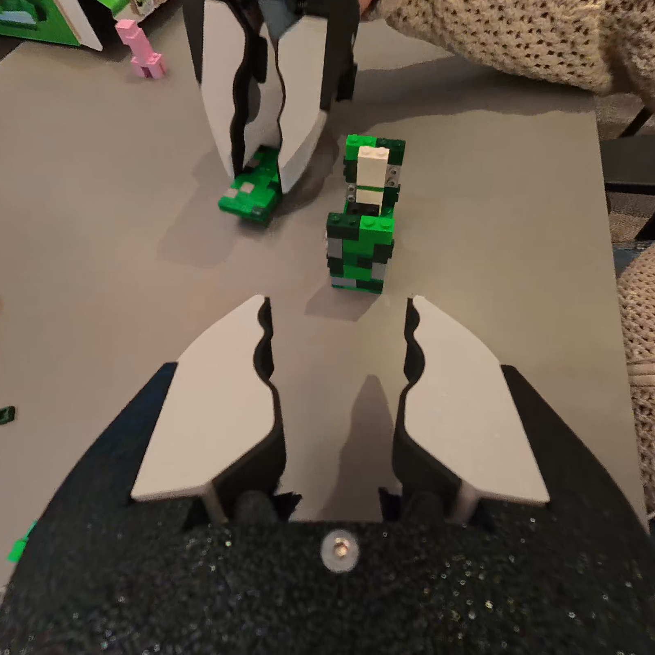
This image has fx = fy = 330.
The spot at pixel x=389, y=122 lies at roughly twenty-seven centimetres from the camera.
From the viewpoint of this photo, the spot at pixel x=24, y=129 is twenty-nine centimetres away.
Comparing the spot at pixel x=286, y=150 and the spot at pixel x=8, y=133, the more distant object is the spot at pixel x=8, y=133.
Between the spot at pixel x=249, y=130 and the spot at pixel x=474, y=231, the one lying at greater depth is the spot at pixel x=249, y=130.
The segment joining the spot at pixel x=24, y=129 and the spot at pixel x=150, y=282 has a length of twenty-two centimetres.
